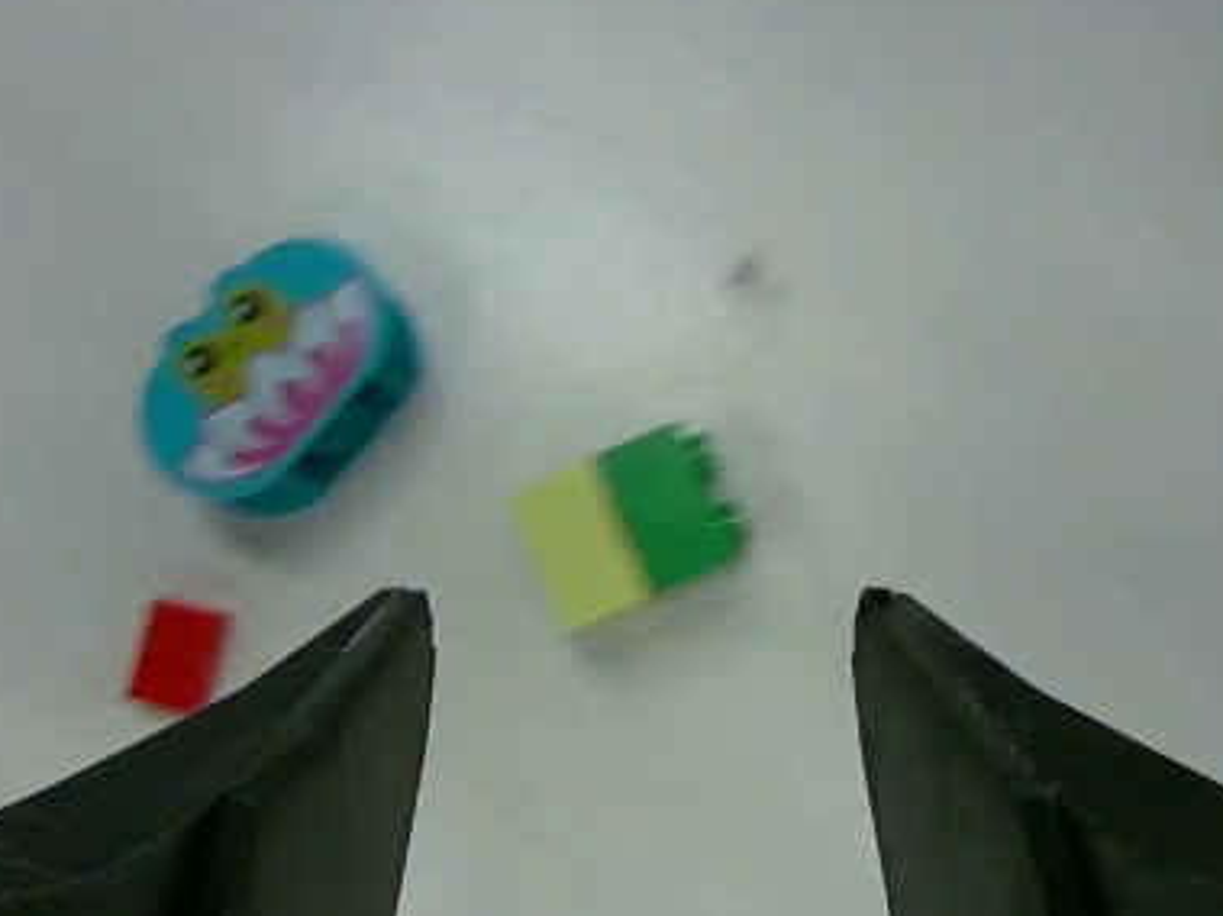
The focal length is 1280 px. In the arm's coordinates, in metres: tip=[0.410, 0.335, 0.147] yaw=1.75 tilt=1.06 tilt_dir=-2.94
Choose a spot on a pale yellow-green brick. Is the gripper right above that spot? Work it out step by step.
Pale yellow-green brick: pixel (572, 527)
Spot straight below the gripper: (671, 658)
Error right in the picture ≈ -0.019 m
Error up in the picture ≈ 0.026 m
Picture right, in the arm's axes = (cos(yaw), sin(yaw)) = (cos(1.75), sin(1.75)) = (-0.178, 0.984)
Picture up, in the arm's axes = (-sin(yaw), cos(yaw)) = (-0.984, -0.178)
Move = error right · picture right + error up · picture up = -0.019 · (-0.178, 0.984) + 0.026 · (-0.984, -0.178) = (-0.022, -0.023) m
Goal = tip + move = (0.410, 0.335) + (-0.022, -0.023) = (0.388, 0.312) m
Distance to move = √((-0.022)² + (-0.023)²) = 0.032 m
Lined up (within 0.02 m)? 0.032 ≥ 0.02, so no
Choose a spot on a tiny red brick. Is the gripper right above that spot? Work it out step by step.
Tiny red brick: pixel (185, 637)
Spot straight below the gripper: (671, 658)
Error right in the picture ≈ -0.109 m
Error up in the picture ≈ 0.005 m
Picture right, in the arm's axes = (cos(yaw), sin(yaw)) = (cos(1.75), sin(1.75)) = (-0.178, 0.984)
Picture up, in the arm's axes = (-sin(yaw), cos(yaw)) = (-0.984, -0.178)
Move = error right · picture right + error up · picture up = -0.109 · (-0.178, 0.984) + 0.005 · (-0.984, -0.178) = (0.014, -0.108) m
Goal = tip + move = (0.410, 0.335) + (0.014, -0.108) = (0.424, 0.227) m
Distance to move = √(0.014² + (-0.108)²) = 0.109 m
Lined up (within 0.02 m)? 0.109 ≥ 0.02, so no
